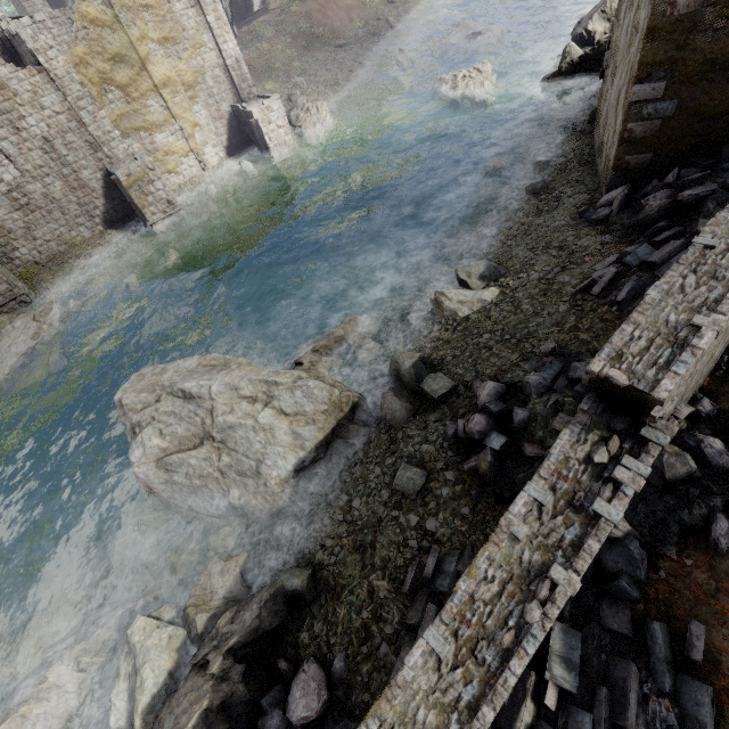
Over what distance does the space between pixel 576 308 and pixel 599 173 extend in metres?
7.18

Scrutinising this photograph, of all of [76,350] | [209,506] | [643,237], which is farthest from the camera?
[76,350]

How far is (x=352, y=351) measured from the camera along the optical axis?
1205 centimetres

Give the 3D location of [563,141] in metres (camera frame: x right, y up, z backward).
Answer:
(8.39, 9.40, -15.38)

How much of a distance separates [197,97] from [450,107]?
54.1 feet

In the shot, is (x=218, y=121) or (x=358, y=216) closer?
(x=358, y=216)

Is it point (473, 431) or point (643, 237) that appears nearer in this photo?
point (473, 431)

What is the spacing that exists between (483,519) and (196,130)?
29.0 meters

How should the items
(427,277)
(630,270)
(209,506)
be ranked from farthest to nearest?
(427,277), (209,506), (630,270)

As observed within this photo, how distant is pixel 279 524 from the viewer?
30.1 ft

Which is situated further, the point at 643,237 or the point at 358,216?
the point at 358,216

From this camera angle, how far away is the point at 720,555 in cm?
517

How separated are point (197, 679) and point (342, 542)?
341 centimetres

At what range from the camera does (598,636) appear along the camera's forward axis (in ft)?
16.6

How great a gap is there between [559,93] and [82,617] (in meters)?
29.8

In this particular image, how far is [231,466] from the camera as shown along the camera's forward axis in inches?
384

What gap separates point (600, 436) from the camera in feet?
14.9

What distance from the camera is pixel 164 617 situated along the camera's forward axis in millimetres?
8320

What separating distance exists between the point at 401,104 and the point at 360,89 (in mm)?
4733

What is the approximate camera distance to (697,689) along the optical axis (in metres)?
4.43

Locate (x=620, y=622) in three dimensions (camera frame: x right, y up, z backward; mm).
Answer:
(3560, -3592, -5074)

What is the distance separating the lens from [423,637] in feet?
13.3

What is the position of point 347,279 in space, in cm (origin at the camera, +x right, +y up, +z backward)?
(-76, 392, -1684)
